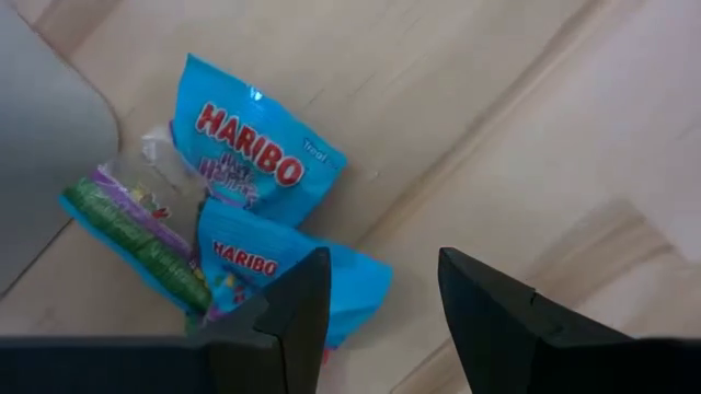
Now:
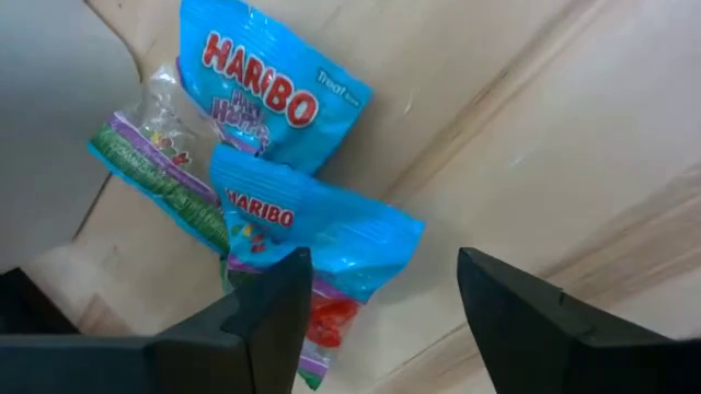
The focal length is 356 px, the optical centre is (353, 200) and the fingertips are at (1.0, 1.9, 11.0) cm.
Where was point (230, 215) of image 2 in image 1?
[211, 266]
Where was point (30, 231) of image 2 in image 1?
out of view
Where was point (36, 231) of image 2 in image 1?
out of view
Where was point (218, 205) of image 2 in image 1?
[192, 259]
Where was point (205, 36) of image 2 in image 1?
[201, 105]
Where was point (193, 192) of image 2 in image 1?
[167, 245]
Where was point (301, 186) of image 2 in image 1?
[287, 238]
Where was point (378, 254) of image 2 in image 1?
[355, 297]
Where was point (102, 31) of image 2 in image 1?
[87, 91]
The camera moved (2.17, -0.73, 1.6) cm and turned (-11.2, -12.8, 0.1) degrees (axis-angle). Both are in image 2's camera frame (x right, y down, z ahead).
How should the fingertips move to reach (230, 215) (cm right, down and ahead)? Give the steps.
In image 1: (211, 266)
Lens distortion: small
With the camera's turn undone = (211, 266) rotated by (11.2, 12.8, -0.1) degrees = (299, 194)
Parallax in x = 299 - 230 = 69 px
Pixels from centre = 299 - 353 = -54 px
Depth = (focal length * move right - pixels from centre * move ahead) / parallax = (356 * 2.17 - (-54) * 1.6) / 69 = (772.52 - (-86.4)) / 69 = 858.92 / 69 = 12.4 cm
Right of the camera = (x - centre x) * depth / focal length = (230 - 353) * 12.4 / 356 = -4.3 cm
Down from the camera = (y - centre y) * depth / focal length = (215 - 200) * 12.4 / 356 = 0.5 cm
Offset = (right, down, depth) - fingertips = (-4.3, 0.5, 12.4) - (1.0, 1.9, 11.0) = (-5.3, -1.4, 1.4) cm
Would the fingertips close on that exact spot? no
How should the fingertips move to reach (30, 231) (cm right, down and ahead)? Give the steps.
In image 1: out of view, so can't triangulate
Depth by eye: about 15.2 cm
Right of the camera: about -14.0 cm
Down from the camera: about 1.3 cm
Offset = (right, down, depth) - fingertips = (-14.0, 1.3, 15.2) - (1.0, 1.9, 11.0) = (-15.0, -0.6, 4.2) cm
Would the fingertips close on that exact spot? no
